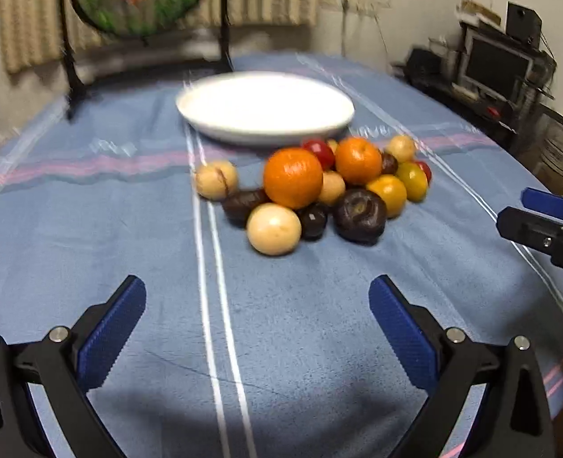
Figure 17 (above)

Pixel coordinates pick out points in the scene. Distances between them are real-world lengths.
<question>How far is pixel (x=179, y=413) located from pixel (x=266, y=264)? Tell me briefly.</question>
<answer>approx 4.7 in</answer>
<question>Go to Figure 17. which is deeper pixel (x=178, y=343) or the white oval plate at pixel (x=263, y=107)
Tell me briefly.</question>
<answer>Probably the white oval plate at pixel (x=263, y=107).</answer>
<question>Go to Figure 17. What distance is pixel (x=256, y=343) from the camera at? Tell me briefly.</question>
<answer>Around 6.2 in.</answer>
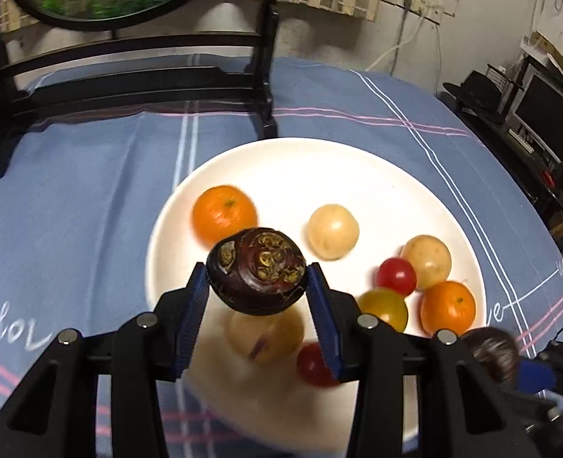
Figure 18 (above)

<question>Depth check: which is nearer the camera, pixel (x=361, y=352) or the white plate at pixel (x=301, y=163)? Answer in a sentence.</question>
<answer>Pixel (x=361, y=352) is closest.</answer>
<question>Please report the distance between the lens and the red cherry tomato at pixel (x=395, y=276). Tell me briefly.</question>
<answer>7.1 in, roughly.</answer>
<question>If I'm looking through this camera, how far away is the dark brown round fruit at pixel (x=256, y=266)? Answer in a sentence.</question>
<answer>It's 4.3 in away.</answer>
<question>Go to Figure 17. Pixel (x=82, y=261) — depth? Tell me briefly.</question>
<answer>Around 7.1 in.</answer>
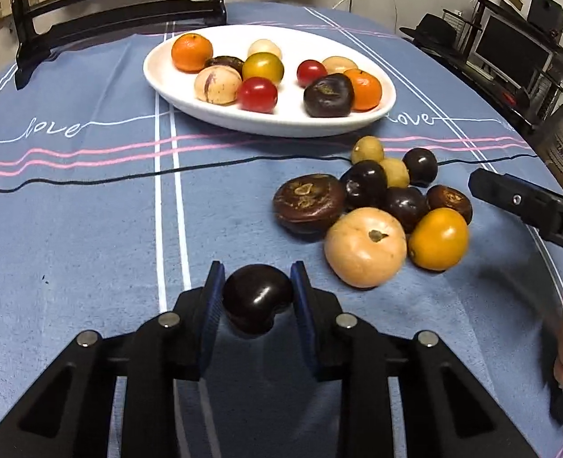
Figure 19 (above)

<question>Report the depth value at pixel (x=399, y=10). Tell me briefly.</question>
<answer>Somewhere near 37.3 in.</answer>
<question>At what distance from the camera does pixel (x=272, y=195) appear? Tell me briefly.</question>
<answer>Roughly 6.9 in from the viewpoint.</answer>
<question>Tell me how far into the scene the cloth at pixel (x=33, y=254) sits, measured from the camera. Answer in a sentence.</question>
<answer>I'd say 4.6 in.</answer>
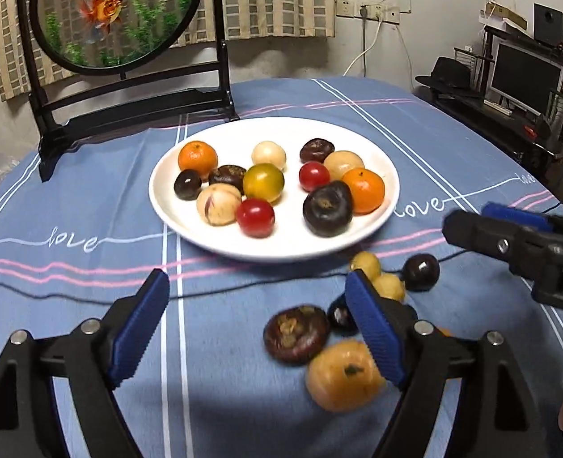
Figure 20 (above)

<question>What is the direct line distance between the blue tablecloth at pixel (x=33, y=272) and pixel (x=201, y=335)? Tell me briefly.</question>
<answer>Looks like 7.5 in.</answer>
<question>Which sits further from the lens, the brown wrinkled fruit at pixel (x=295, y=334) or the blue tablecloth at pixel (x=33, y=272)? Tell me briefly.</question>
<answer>The blue tablecloth.</answer>
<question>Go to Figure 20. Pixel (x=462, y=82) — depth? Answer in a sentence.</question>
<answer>I'd say 35.8 in.</answer>
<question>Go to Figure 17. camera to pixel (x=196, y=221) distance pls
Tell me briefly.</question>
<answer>About 8.9 in from the camera.</answer>
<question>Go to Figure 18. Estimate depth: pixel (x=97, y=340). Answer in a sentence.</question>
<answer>I'd say 2.7 in.</answer>
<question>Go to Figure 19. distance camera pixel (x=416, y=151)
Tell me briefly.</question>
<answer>Roughly 7.7 in from the viewpoint.</answer>
